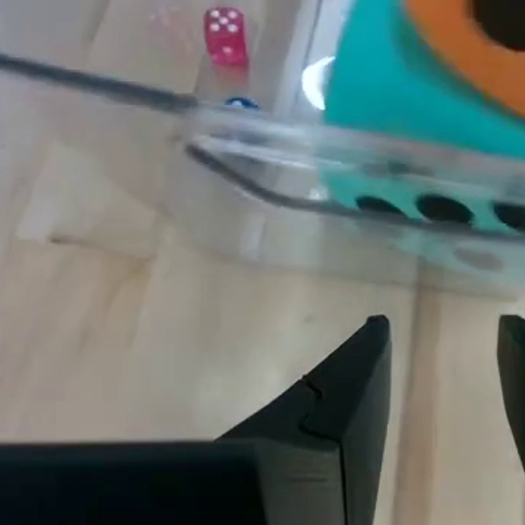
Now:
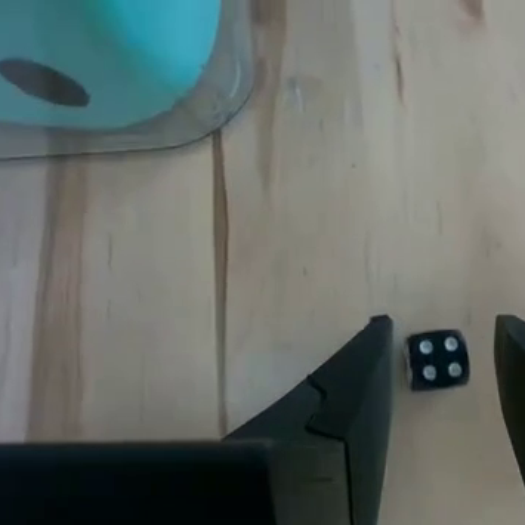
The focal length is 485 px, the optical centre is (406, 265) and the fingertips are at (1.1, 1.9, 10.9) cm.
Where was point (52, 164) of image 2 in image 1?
[416, 291]
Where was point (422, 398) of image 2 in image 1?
out of view
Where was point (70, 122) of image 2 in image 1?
[436, 257]
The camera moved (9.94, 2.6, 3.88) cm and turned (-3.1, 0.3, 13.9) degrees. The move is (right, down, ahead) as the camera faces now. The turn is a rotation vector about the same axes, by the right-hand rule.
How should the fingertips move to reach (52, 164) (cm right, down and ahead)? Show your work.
Match in image 1: (416, 291)
Lens distortion: small
With the camera's turn undone = (416, 291) rotated by (3.1, -0.3, -13.9) degrees = (416, 262)
Disparity in x = 416 - 52 = 364 px
Pixels from centre = 416 - 406 = 10 px
Depth = (focal length · move right - pixels from centre · move ahead) / disparity = (485 · 9.94 - 10 · 3.88) / 364 = (4820.9 - 38.8) / 364 = 4782.1 / 364 = 13.1 cm
Right of the camera ≈ -9.7 cm
Down from the camera ≈ -2.8 cm
From the fingertips = (right, down, depth) - fingertips = (-9.7, -2.8, 13.1) - (1.1, 1.9, 10.9) = (-10.8, -4.7, 2.2) cm
If I closed now, would that point be between the fingertips? no
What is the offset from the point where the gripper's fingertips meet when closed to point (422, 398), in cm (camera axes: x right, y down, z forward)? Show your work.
Match in image 1: out of view, so can't triangulate
Depth by eye ≈ 12.3 cm
Right of the camera = (x - centre x) · depth / focal length = (422 - 406) · 12.3 / 485 = 0.4 cm
Down from the camera = (y - centre y) · depth / focal length = (398 - 265) · 12.3 / 485 = 3.4 cm
From the fingertips = (right, down, depth) - fingertips = (0.4, 3.4, 12.3) - (1.1, 1.9, 10.9) = (-0.7, 1.5, 1.4) cm
If I closed now, would that point be between the fingertips? no
